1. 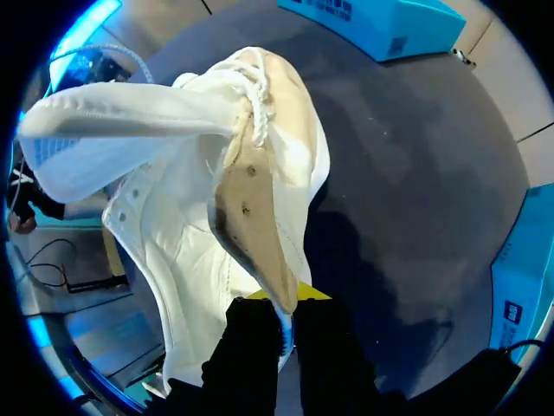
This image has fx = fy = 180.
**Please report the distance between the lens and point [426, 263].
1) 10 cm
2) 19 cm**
2

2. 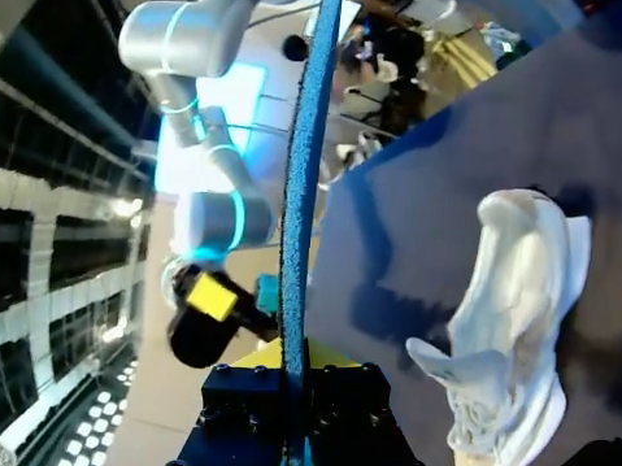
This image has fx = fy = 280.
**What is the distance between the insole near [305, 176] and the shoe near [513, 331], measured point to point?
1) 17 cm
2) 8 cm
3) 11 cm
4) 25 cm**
4

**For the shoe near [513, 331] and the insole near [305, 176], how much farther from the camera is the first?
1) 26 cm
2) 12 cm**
2

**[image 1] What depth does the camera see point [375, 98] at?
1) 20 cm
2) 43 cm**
1

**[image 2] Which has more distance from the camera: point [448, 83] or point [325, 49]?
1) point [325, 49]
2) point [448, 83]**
2

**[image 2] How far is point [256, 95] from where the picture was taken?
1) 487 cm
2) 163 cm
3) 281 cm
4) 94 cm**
2

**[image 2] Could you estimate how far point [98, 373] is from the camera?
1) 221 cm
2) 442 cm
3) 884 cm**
2

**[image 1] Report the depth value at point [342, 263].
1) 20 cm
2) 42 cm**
1

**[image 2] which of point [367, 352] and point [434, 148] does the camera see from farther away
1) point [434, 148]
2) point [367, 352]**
2

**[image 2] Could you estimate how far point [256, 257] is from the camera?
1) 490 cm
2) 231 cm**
2

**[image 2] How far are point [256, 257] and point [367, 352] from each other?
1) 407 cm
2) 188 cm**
2

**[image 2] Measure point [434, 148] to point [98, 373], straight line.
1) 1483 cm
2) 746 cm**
2

